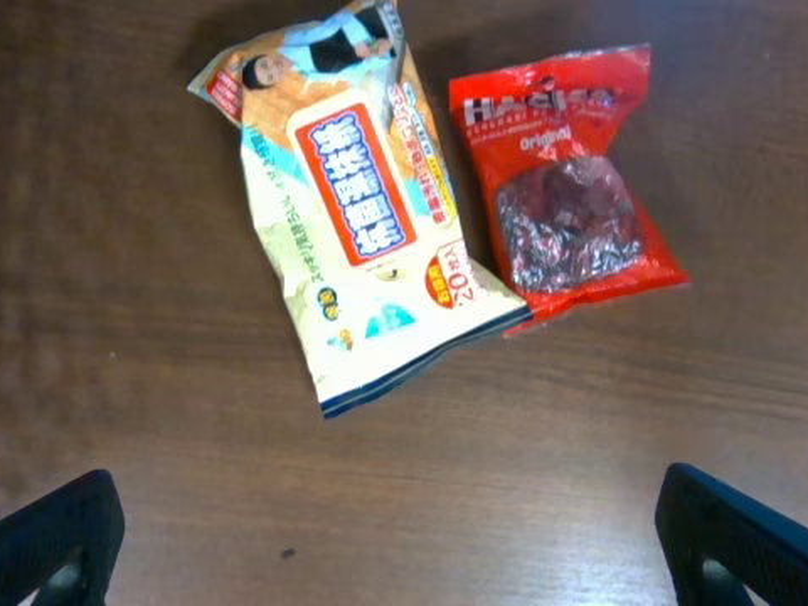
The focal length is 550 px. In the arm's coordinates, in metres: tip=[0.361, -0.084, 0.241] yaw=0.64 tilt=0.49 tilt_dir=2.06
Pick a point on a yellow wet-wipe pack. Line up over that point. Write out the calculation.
Yellow wet-wipe pack: at (389, 295)
Where the gripper would land: (360, 370)
Gap right in the picture ~ 0.016 m
Gap up in the picture ~ 0.045 m
Picture right, in the arm's axes = (cos(yaw), sin(yaw)) = (cos(0.64), sin(0.64)) = (0.802, 0.597)
Picture up, in the arm's axes = (-sin(yaw), cos(yaw)) = (-0.597, 0.802)
Move = gap right * picture right + gap up * picture up = 0.016 * (0.802, 0.597) + 0.045 * (-0.597, 0.802) = (-0.014, 0.046) m
Target = tip + move = (0.361, -0.084) + (-0.014, 0.046) = (0.347, -0.038) m
Length of the move = sqrt((-0.014)**2 + 0.046**2) = 0.048 m
Lined up before moving (within 0.02 m)? 0.048 >= 0.02, so no
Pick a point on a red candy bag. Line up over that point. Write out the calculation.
Red candy bag: at (539, 111)
Where the gripper would land: (360, 370)
Gap right in the picture ~ 0.103 m
Gap up in the picture ~ 0.155 m
Picture right, in the arm's axes = (cos(yaw), sin(yaw)) = (cos(0.64), sin(0.64)) = (0.802, 0.597)
Picture up, in the arm's axes = (-sin(yaw), cos(yaw)) = (-0.597, 0.802)
Move = gap right * picture right + gap up * picture up = 0.103 * (0.802, 0.597) + 0.155 * (-0.597, 0.802) = (-0.010, 0.186) m
Target = tip + move = (0.361, -0.084) + (-0.010, 0.186) = (0.351, 0.102) m
Length of the move = sqrt((-0.010)**2 + 0.186**2) = 0.186 m
Lined up before moving (within 0.02 m)? 0.186 >= 0.02, so no
